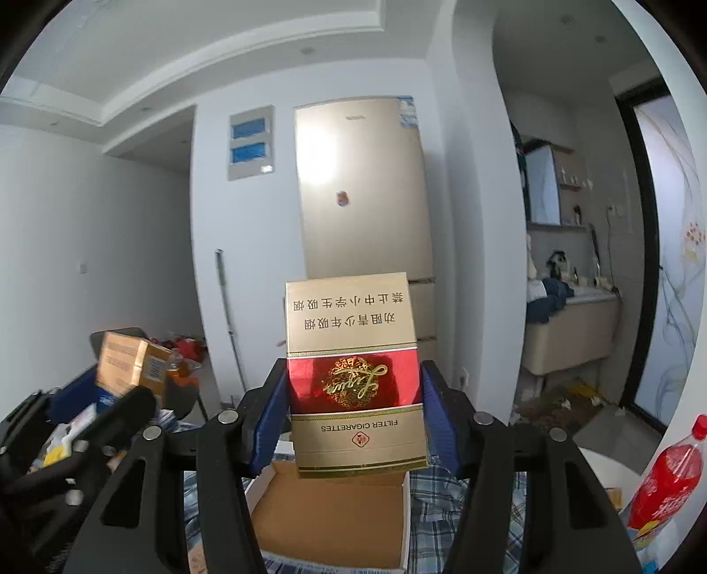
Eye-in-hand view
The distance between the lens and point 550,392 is 158.8 centimetres.
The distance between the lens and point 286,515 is 30.8 centimetres.
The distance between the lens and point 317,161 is 102.5 centimetres.
